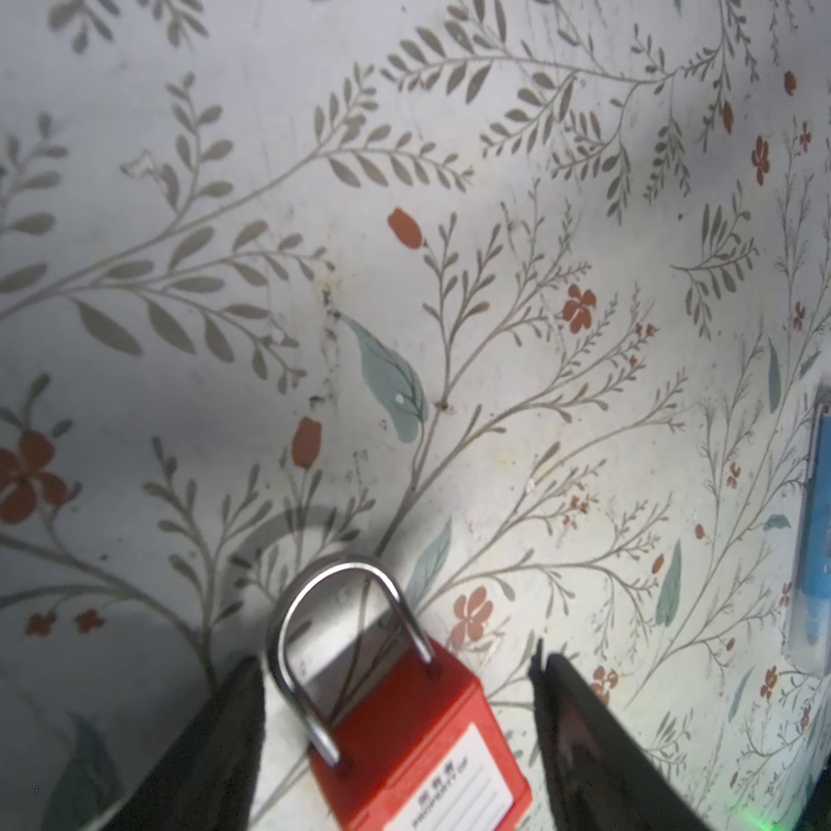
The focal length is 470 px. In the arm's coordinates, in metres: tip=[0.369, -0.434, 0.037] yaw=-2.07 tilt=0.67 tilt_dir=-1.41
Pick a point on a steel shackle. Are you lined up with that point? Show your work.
Steel shackle: pixel (327, 566)
Where the gripper would land if it went straight down: (352, 642)
Offset right in the image ≈ -0.007 m
Offset up in the image ≈ 0.019 m
Image right, in the arm's axes = (cos(yaw), sin(yaw)) = (cos(-2.07), sin(-2.07)) = (-0.479, -0.878)
Image up, in the arm's axes = (-sin(yaw), cos(yaw)) = (0.878, -0.479)
Move = offset right · image right + offset up · image up = -0.007 · (-0.479, -0.878) + 0.019 · (0.878, -0.479) = (0.020, -0.003) m
New position = tip + move = (0.369, -0.434) + (0.020, -0.003) = (0.389, -0.437) m
Length of the move = √(0.020² + (-0.003)²) = 0.02022 m
Lined up (within 0.02 m)? 0.02022 ≥ 0.02, so no
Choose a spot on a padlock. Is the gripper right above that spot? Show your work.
Padlock: pixel (415, 766)
Where the gripper would land if it went straight down: (352, 642)
Offset right in the image ≈ 0.006 m
Offset up in the image ≈ -0.019 m
Image right, in the arm's axes = (cos(yaw), sin(yaw)) = (cos(-2.07), sin(-2.07)) = (-0.479, -0.878)
Image up, in the arm's axes = (-sin(yaw), cos(yaw)) = (0.878, -0.479)
Move = offset right · image right + offset up · image up = 0.006 · (-0.479, -0.878) + (-0.019) · (0.878, -0.479) = (-0.020, 0.004) m
New position = tip + move = (0.369, -0.434) + (-0.020, 0.004) = (0.349, -0.430) m
Length of the move = √((-0.020)² + 0.004²) = 0.02040 m
Lined up (within 0.02 m)? 0.02040 ≥ 0.02, so no
